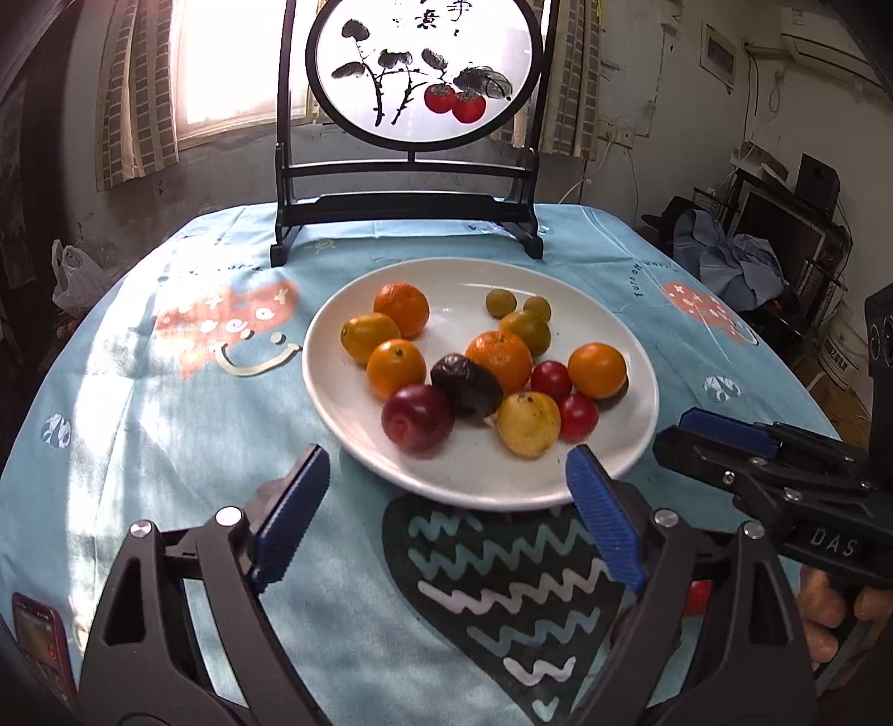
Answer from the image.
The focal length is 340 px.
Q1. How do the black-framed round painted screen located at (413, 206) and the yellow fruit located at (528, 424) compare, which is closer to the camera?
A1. The yellow fruit.

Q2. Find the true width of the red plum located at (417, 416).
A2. 3.9 cm.

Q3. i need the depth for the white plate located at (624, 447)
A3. 18.5 cm.

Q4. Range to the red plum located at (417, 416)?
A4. 17.5 cm.

